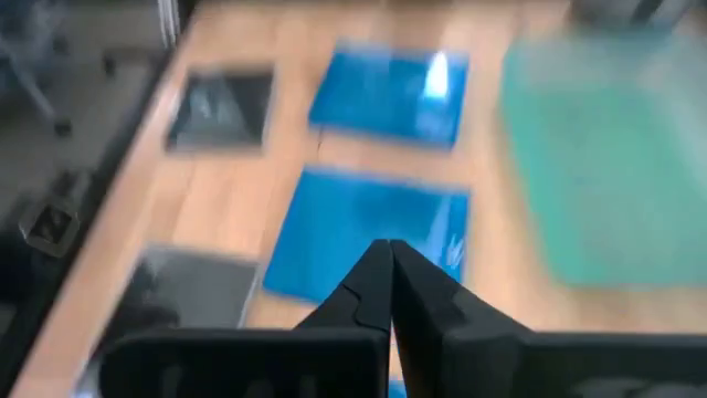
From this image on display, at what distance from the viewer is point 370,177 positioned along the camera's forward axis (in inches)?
14.82

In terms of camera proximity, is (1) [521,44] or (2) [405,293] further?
(1) [521,44]

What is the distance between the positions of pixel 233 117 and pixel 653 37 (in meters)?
0.520

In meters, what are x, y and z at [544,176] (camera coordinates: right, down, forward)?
(0.194, -0.022, 0.360)

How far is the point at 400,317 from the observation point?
0.275 feet

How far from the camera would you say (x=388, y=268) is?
82 millimetres

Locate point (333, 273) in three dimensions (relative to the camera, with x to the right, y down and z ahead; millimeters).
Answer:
(-18, 69, 329)

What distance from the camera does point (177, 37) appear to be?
523mm

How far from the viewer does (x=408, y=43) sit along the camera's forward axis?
0.473 metres

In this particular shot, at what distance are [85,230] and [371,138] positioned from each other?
0.313 m

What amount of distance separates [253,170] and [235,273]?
0.117 metres

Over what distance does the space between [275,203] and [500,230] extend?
22.4 centimetres

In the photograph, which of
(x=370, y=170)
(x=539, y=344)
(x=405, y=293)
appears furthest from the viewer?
(x=370, y=170)

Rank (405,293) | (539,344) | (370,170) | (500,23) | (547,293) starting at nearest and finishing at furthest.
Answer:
1. (539,344)
2. (405,293)
3. (547,293)
4. (370,170)
5. (500,23)

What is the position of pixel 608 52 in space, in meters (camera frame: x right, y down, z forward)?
(0.311, -0.178, 0.431)

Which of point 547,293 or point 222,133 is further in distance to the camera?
point 222,133

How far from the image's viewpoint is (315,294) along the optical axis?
12.61 inches

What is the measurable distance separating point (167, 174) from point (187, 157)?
0.028 metres

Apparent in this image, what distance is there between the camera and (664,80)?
0.403 metres

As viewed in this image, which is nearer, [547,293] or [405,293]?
[405,293]

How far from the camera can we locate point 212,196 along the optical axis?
0.382m

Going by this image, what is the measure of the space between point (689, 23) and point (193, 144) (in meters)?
0.622

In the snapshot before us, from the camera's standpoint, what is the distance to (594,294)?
299mm
